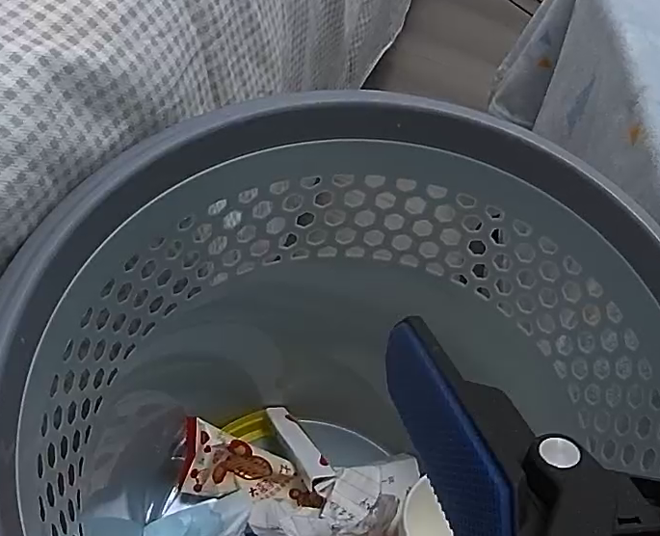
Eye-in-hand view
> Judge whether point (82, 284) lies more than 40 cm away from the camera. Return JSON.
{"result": false}
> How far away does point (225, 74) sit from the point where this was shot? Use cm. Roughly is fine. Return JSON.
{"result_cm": 26}
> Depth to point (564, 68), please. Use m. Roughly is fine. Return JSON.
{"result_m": 0.50}
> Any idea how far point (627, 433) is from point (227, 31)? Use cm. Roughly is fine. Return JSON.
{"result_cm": 25}
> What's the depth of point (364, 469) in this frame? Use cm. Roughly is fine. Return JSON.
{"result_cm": 36}
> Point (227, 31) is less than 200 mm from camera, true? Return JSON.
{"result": false}
